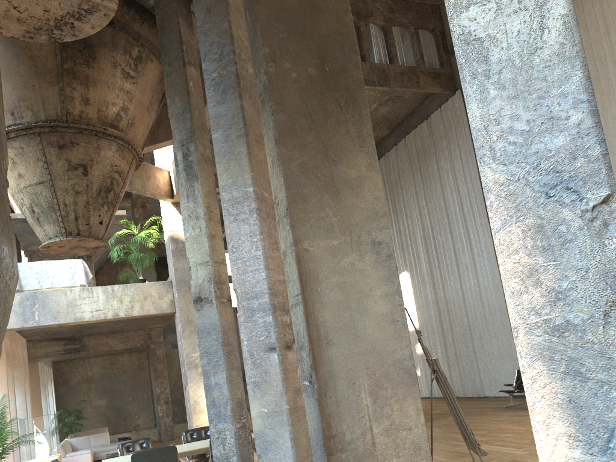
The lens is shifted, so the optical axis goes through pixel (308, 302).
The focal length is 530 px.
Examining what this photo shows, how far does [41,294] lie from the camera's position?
10754 millimetres

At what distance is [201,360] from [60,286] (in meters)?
7.20

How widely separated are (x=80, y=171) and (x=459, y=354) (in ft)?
40.8

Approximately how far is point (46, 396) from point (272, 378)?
794 inches

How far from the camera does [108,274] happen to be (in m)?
26.7

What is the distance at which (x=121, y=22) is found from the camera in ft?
20.8

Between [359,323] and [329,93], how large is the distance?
7.83ft

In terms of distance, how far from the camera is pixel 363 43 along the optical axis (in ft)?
47.1

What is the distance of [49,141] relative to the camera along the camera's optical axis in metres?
6.23

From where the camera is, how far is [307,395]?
5009 mm

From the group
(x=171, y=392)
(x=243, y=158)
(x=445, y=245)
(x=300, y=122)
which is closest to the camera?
(x=243, y=158)

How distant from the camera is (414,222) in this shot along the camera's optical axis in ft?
57.5

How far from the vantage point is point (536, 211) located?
146 centimetres

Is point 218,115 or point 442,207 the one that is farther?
point 442,207

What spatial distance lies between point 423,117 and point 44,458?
123ft

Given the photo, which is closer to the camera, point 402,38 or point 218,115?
point 218,115

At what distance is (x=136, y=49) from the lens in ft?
21.6

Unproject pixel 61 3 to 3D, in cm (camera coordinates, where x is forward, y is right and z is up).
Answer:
(271, -127, 153)

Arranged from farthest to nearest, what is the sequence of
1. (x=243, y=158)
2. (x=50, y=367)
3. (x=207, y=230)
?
1. (x=50, y=367)
2. (x=207, y=230)
3. (x=243, y=158)

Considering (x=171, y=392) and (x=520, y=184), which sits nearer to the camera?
(x=520, y=184)

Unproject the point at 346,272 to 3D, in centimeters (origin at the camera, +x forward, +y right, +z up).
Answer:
(514, 37, 29)

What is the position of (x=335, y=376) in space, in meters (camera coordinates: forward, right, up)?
(4.91, 0.25, -0.69)

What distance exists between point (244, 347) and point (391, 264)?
1988 mm
